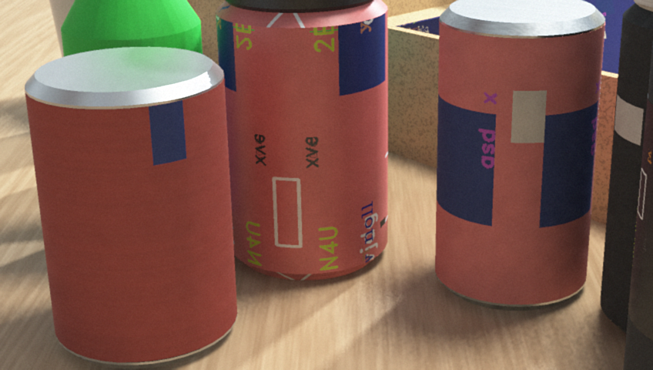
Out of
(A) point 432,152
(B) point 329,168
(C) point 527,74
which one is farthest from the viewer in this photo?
(A) point 432,152

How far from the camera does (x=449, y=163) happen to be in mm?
441

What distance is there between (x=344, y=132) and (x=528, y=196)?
82 millimetres

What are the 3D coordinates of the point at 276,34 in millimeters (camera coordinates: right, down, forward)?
(-20, -61, 436)

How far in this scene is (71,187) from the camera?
385 mm

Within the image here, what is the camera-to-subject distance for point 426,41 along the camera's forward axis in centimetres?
59.4

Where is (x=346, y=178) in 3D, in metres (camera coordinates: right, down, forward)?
(0.008, -0.003, 0.462)

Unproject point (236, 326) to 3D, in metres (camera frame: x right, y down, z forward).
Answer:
(-0.037, 0.058, 0.442)

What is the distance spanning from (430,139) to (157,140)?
10.31 inches

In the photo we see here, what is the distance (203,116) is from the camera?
1.276 ft

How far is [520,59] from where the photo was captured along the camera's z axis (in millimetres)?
407

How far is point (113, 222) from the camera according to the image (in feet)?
1.26

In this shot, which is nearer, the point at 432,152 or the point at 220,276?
the point at 220,276

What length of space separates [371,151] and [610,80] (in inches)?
5.01

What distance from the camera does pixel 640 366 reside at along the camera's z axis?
35.2 centimetres

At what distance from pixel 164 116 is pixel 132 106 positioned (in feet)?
0.04

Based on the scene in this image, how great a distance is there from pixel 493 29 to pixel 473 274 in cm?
10.4

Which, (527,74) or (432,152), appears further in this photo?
(432,152)

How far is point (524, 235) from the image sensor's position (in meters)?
0.43

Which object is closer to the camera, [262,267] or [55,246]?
[55,246]

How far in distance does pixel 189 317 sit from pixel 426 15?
630 millimetres

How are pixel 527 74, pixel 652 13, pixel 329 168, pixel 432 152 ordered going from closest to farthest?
1. pixel 652 13
2. pixel 527 74
3. pixel 329 168
4. pixel 432 152

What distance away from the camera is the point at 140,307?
398mm
